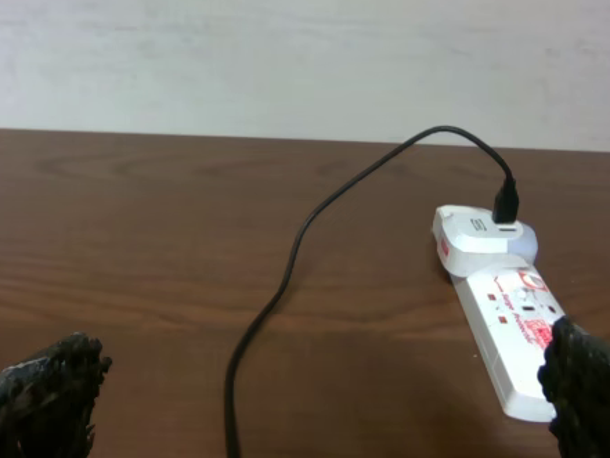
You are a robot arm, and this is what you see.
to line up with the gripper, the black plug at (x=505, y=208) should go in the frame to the left.
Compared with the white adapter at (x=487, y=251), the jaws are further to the left in the image.
